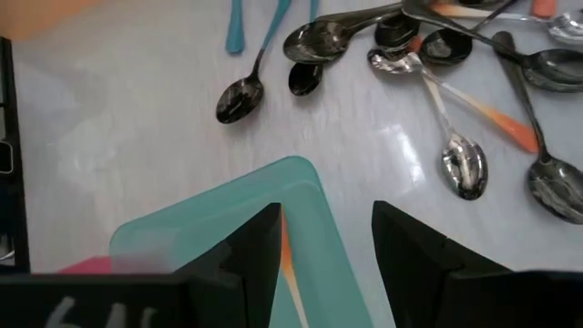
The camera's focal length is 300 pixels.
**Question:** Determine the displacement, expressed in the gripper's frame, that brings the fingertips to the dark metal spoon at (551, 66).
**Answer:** Right by 20.6 centimetres; up by 4.7 centimetres; forward by 16.6 centimetres.

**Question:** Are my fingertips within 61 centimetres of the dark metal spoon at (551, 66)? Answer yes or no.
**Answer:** Yes.

